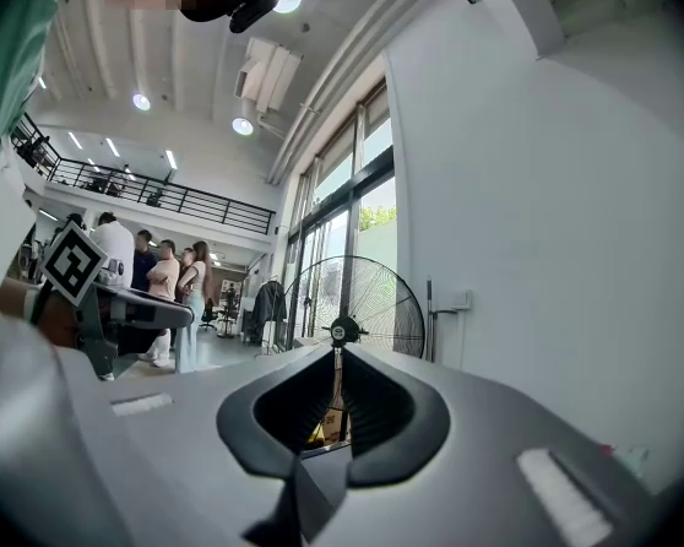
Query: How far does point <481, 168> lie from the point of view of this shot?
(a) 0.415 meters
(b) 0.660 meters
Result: b
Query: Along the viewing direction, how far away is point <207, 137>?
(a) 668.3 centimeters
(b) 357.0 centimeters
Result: b
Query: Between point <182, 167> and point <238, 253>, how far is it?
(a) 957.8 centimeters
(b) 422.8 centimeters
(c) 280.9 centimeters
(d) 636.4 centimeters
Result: c
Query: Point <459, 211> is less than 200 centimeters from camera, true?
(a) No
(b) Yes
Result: b
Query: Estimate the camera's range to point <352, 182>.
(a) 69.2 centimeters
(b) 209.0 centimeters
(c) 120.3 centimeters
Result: b
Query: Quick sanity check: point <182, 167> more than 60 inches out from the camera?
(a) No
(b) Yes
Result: b
